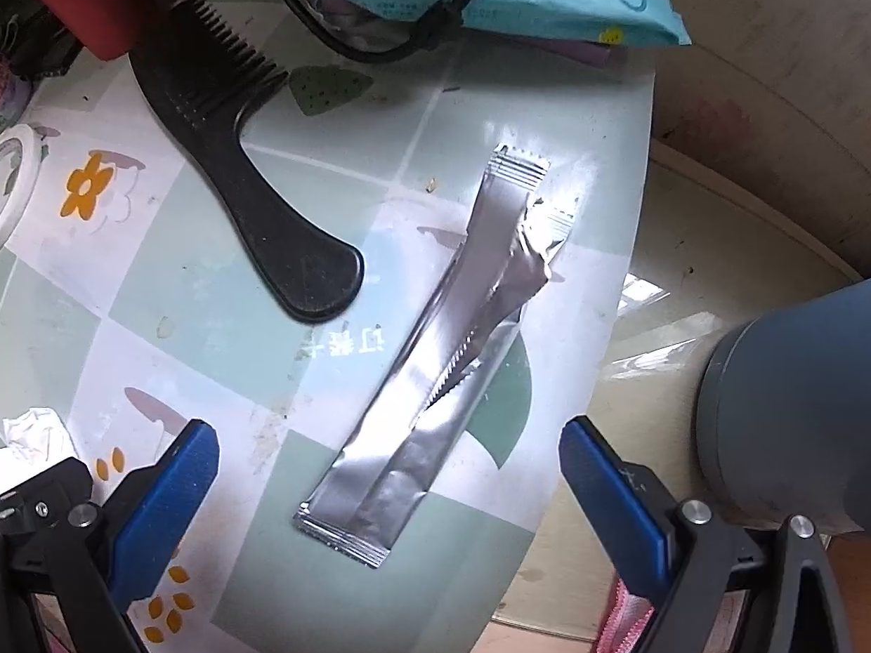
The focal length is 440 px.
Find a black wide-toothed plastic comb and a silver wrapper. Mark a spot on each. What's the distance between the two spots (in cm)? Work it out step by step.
Black wide-toothed plastic comb: at (202, 78), depth: about 18.9 cm
Silver wrapper: at (385, 467), depth: about 13.3 cm
Offset in the image plane: about 19.5 cm
Depth offset = 18.9 - 13.3 = 5.6 cm
Straight-line distance = sqrt(offset in the image plane^2 + depth offset^2) = sqrt(19.5^2 + 5.6^2) = 20.3 cm
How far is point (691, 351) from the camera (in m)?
0.262
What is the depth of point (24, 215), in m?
0.195
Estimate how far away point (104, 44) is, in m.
0.201
